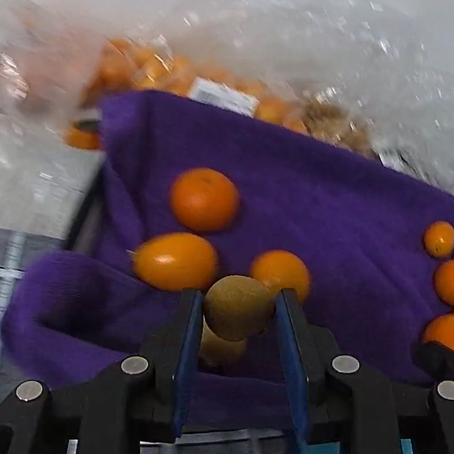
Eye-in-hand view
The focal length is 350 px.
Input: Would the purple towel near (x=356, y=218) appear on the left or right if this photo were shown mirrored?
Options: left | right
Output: left
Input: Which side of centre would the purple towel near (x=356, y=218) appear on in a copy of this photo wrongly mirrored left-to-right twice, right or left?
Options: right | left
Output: right
